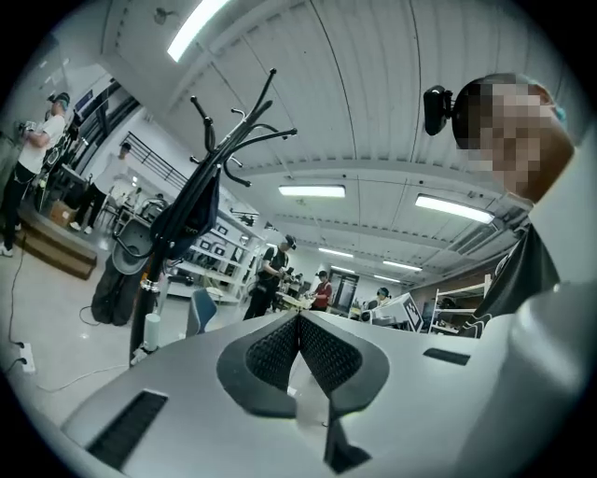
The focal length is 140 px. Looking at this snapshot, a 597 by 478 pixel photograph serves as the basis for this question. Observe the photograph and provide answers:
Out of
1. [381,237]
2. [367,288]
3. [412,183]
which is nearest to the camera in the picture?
[412,183]

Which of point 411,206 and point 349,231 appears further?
point 349,231

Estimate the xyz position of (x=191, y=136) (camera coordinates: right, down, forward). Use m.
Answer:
(-2.012, -1.973, 1.942)

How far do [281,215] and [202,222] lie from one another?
4013 millimetres

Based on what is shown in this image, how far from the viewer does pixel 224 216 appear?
2.609 metres

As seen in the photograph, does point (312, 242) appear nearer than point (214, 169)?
No

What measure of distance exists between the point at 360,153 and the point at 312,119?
2.461 ft

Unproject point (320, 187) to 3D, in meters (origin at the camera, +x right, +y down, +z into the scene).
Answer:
(0.337, -0.781, 1.983)

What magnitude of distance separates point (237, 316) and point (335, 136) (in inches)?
142.14

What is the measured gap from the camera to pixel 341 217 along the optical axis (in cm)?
325.7

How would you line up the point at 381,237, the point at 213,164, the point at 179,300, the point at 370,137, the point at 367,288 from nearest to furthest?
the point at 213,164, the point at 370,137, the point at 179,300, the point at 381,237, the point at 367,288

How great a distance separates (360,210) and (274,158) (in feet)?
6.356

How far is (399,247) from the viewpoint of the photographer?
3420 mm

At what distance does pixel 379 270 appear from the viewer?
15.150 ft

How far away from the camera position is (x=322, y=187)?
196.6 cm

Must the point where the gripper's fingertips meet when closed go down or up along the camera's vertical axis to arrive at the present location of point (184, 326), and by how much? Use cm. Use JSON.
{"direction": "down", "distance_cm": 107.6}

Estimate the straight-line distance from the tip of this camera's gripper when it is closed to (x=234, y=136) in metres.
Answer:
0.482

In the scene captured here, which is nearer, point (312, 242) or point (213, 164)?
point (213, 164)

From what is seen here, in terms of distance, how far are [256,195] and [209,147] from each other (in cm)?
352.5

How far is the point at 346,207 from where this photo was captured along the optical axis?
2823 millimetres

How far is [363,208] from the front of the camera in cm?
262.9

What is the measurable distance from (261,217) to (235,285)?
201.4 cm

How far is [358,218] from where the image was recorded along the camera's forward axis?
9.940ft

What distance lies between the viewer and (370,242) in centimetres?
376.7

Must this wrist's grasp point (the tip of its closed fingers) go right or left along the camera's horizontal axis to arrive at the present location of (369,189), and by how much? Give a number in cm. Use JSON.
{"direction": "right", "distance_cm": 118.9}

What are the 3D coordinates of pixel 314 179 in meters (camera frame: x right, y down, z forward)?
(0.306, -1.071, 2.365)

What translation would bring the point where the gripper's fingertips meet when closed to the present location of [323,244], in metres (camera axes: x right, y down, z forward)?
(0.867, 0.080, 4.627)
